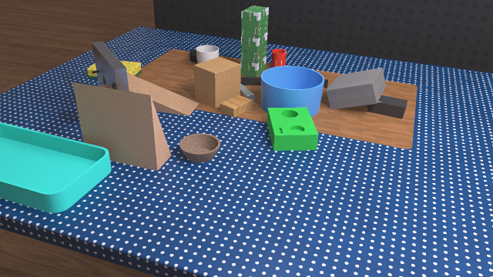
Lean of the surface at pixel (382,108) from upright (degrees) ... 0°
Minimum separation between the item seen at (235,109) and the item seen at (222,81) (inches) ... 0.6 inches
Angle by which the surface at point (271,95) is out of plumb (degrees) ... 3°
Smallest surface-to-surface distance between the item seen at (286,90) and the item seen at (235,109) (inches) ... 0.8 inches
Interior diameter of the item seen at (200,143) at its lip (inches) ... 2.5 inches
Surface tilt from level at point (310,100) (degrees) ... 87°
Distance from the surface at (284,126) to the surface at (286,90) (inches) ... 3.7 inches
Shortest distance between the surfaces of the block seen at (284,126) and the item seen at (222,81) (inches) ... 4.5 inches
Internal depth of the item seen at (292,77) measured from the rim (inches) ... 2.4 inches
